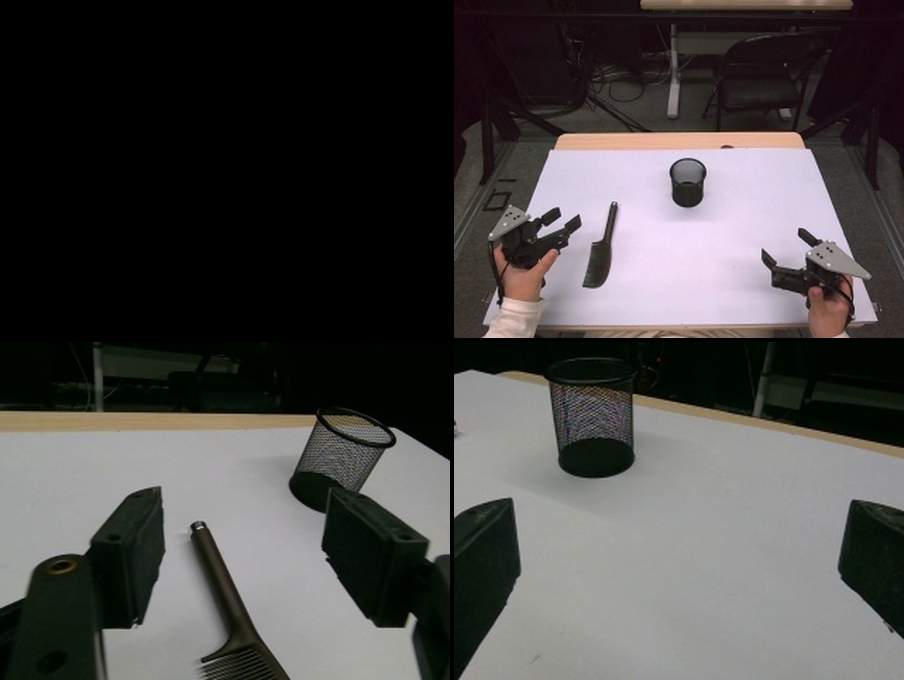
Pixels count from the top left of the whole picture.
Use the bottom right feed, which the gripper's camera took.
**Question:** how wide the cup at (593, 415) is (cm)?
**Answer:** roughly 7.4 cm

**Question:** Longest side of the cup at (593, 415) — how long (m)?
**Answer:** My estimate is 0.126 m.

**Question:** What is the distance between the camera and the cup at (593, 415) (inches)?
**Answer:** It's about 12.3 in away.

